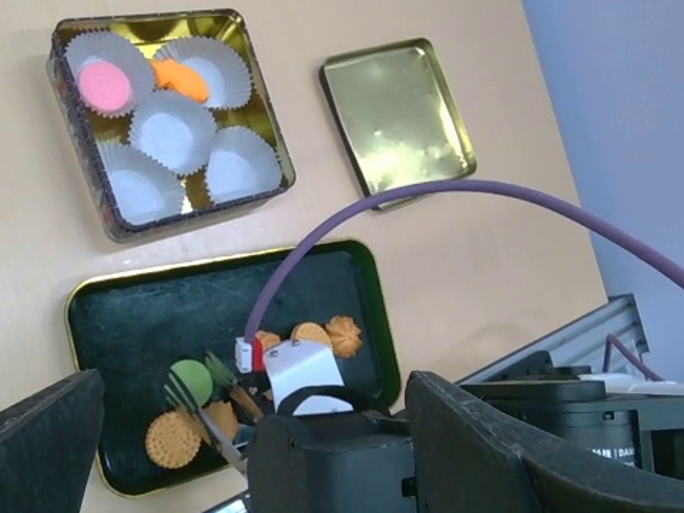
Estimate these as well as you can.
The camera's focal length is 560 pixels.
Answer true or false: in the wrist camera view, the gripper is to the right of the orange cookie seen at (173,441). true
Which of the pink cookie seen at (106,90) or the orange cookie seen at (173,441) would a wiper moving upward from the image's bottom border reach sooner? the orange cookie
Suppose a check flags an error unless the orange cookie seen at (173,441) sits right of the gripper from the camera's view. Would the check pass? no
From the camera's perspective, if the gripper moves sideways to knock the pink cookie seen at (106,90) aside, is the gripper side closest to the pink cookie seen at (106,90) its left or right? left
